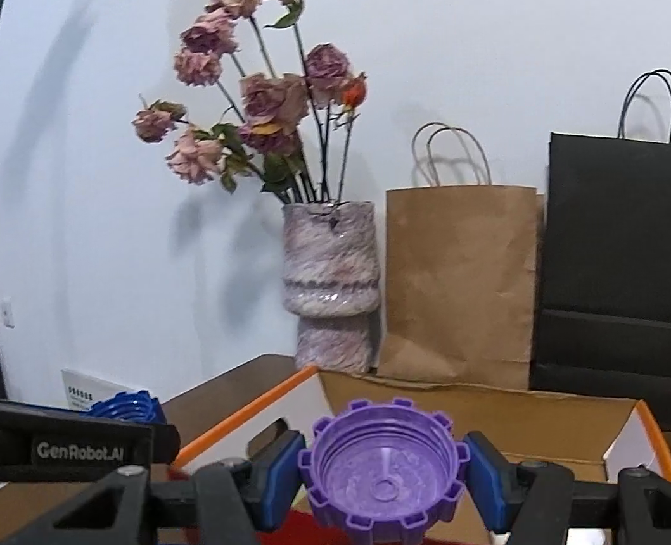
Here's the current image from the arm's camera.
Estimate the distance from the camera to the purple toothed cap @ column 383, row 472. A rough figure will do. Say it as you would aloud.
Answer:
five inches
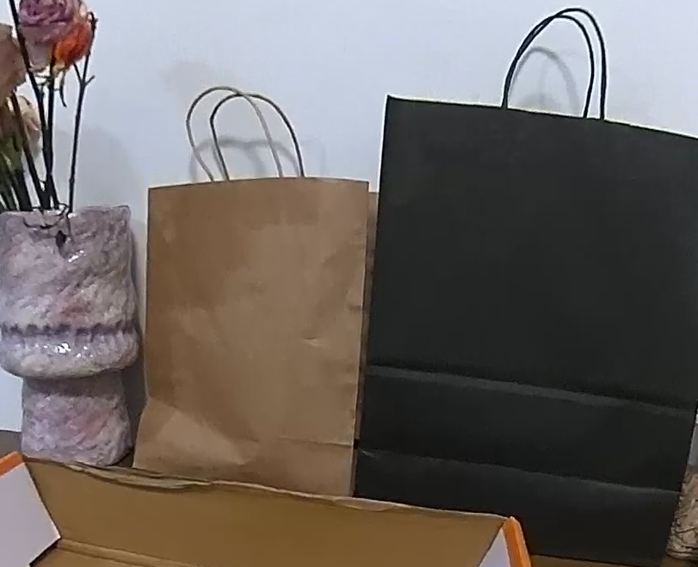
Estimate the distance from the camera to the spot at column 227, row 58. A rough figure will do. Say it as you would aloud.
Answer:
twenty-three inches
